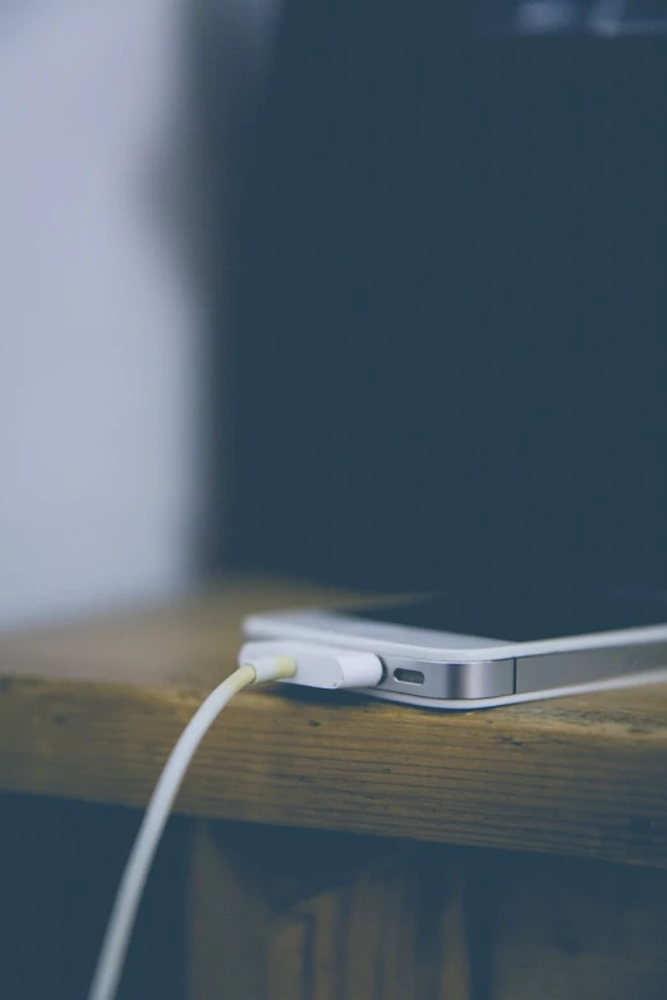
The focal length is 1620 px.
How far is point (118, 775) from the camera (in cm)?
29.5
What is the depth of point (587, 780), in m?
0.267
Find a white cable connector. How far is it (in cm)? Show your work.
Pixel: (313, 664)
Edges: (239, 654), (381, 673)
Span in pixels = sqrt((381 - 239)^2 + (673 - 654)^2) = 143 px
Real span: about 2.5 cm
Distance = focal length * real span / span in pixels = 1620 * 2.5 / 143 = 28.3 cm
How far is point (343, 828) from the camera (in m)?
0.279
